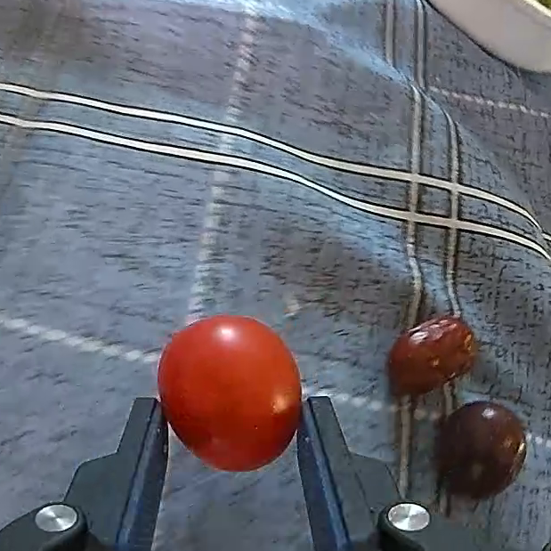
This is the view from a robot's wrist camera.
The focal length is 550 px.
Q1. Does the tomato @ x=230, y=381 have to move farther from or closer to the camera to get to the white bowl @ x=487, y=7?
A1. farther

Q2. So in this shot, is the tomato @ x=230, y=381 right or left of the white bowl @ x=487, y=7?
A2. left

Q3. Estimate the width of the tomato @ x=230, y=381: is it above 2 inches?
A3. no

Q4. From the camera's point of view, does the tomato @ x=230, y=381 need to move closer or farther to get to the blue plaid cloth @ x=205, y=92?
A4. farther

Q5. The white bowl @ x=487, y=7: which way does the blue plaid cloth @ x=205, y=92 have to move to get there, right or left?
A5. right

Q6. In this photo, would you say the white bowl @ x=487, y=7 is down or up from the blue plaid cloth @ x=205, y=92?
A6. up

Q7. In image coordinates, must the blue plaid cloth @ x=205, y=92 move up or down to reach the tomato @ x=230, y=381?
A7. down

